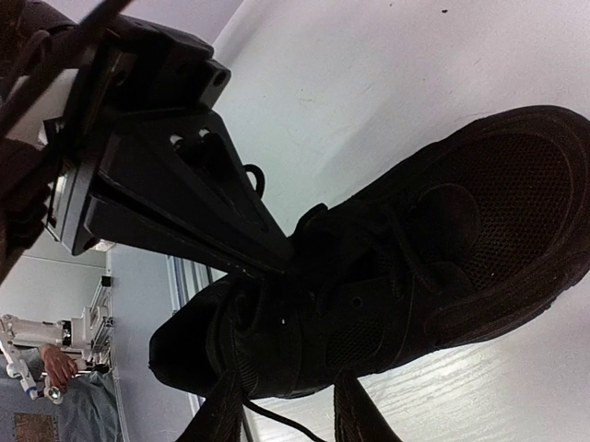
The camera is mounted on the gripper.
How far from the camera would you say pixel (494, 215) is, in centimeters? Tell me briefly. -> Close to 9.4 centimetres.
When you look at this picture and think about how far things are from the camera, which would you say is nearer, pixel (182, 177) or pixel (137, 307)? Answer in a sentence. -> Pixel (182, 177) is in front.
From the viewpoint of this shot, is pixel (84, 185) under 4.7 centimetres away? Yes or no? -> no
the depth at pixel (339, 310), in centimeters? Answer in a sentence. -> Its depth is about 11.7 centimetres.
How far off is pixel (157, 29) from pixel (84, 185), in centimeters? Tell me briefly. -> Best guess: 6.2 centimetres.
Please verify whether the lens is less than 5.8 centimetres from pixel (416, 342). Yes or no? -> no
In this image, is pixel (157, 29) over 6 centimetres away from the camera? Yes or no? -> yes
